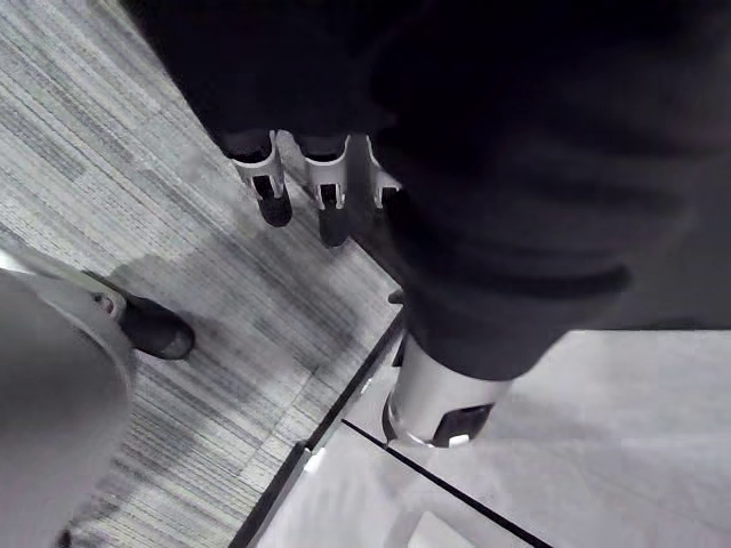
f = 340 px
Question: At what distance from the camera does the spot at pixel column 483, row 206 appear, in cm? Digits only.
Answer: 5

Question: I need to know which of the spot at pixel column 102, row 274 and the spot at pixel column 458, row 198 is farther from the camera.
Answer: spot at pixel column 102, row 274

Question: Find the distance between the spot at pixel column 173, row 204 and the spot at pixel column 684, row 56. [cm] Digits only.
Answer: 62

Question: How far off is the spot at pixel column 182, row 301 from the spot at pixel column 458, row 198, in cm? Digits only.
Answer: 59

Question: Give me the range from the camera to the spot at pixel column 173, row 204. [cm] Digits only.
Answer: 54

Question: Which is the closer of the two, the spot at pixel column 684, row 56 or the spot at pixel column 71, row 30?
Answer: spot at pixel column 684, row 56

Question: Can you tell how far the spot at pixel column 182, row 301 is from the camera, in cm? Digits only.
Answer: 55

